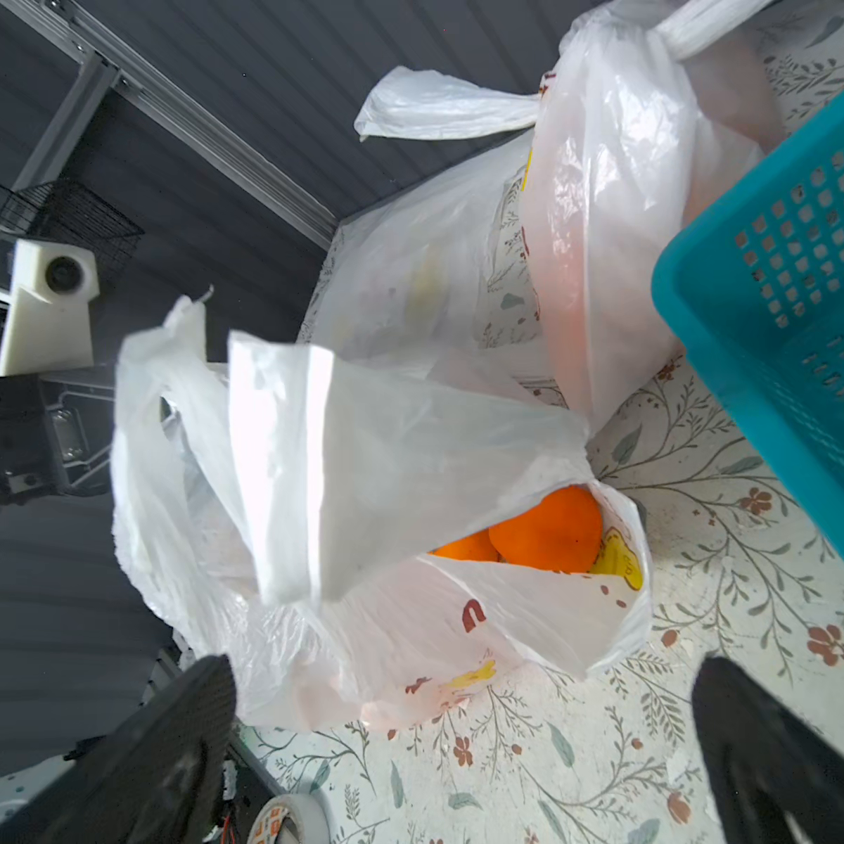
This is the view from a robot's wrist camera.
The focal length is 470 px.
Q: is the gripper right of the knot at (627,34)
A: No.
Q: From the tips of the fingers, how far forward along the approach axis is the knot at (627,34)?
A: 0.248 metres.
